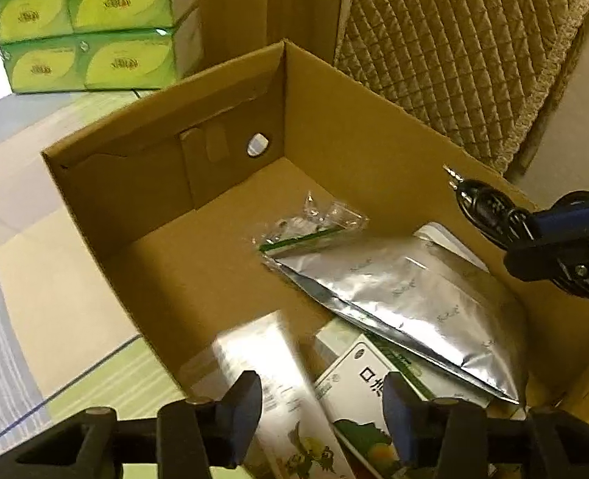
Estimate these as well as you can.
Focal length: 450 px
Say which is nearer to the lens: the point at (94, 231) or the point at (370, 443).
point at (370, 443)
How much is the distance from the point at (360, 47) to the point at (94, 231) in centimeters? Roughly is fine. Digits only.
65
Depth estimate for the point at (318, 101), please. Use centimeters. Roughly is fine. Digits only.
36
